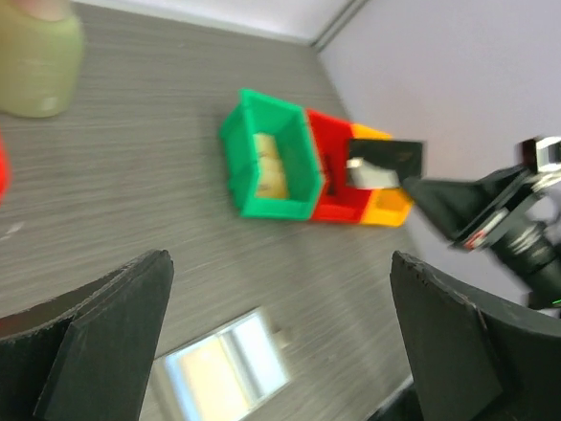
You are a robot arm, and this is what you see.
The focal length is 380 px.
- Which one is more distant from the lens: the surface at (481, 337) or the surface at (45, 3)?
- Probably the surface at (45, 3).
- Could you tell me how far apart the surface at (284, 157) and the surface at (285, 31) really are (cm)?
- Straight line: 38.3 centimetres.
- Depth comparison between the surface at (285, 31) and the surface at (539, 110): which is farther?
- The surface at (285, 31), I'd say.
- The surface at (284, 157) or the surface at (306, 308), farther from camera?
- The surface at (284, 157) is deeper.
- From where this photo was taken, how far away is the surface at (147, 55) (cm)?
- The depth is 57.2 centimetres.
- Any idea how far the surface at (147, 55) is from the surface at (481, 337) (cm)?
- approx 60.8 centimetres
- How much distance lies between the surface at (306, 308) and the surface at (45, 3), point to point (cm)?
- Roughly 45.4 centimetres in a straight line.
